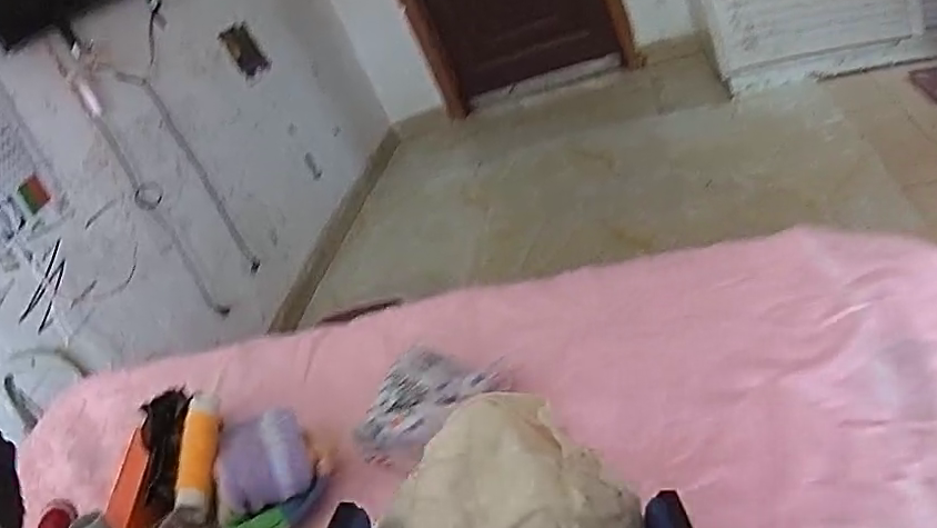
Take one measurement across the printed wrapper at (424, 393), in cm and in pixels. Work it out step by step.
Physical span: about 5.6 cm
Edge pixels: (360, 447), (463, 362)
Span in pixels = sqrt((463 - 360)^2 + (447 - 362)^2) = 134 px
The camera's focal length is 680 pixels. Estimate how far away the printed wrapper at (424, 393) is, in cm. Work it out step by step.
Distance = focal length * physical span / span in pixels = 680 * 5.6 / 134 = 28.4 cm
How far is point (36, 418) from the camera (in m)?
0.791
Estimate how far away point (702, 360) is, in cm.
25.0
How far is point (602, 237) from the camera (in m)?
1.821
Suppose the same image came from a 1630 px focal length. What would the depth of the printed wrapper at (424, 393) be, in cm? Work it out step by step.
Distance = focal length * physical span / span in pixels = 1630 * 5.6 / 134 = 68.1 cm
